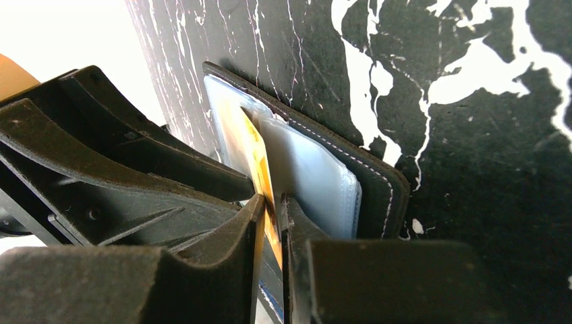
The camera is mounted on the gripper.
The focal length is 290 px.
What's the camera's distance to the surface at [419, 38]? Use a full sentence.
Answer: The surface at [419, 38] lies at roughly 64 mm from the camera.
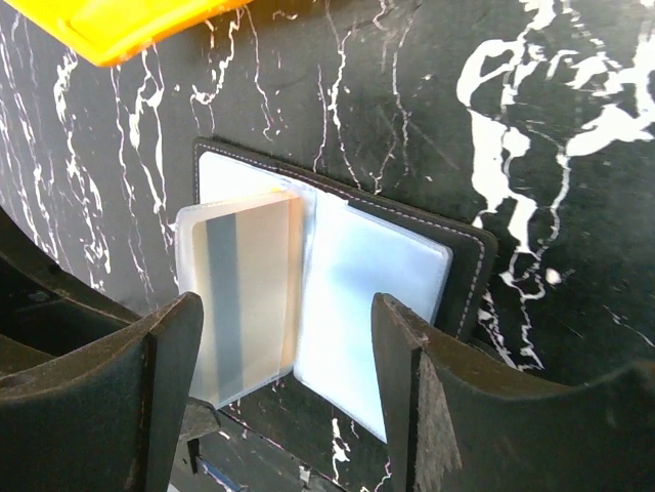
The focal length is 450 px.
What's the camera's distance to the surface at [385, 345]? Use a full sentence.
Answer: The surface at [385, 345] lies at roughly 124 mm from the camera.
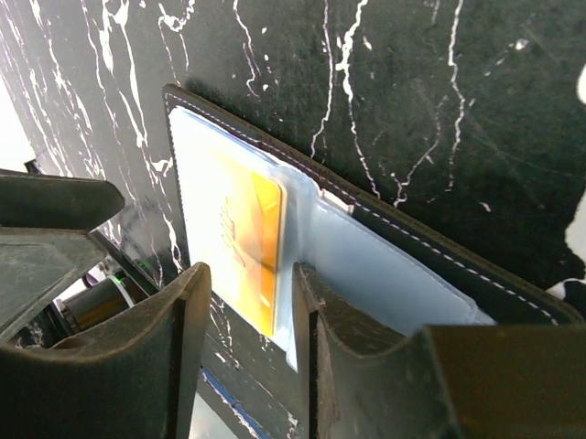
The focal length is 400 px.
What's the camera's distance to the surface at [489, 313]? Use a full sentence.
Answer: The surface at [489, 313] lies at roughly 93 mm from the camera.
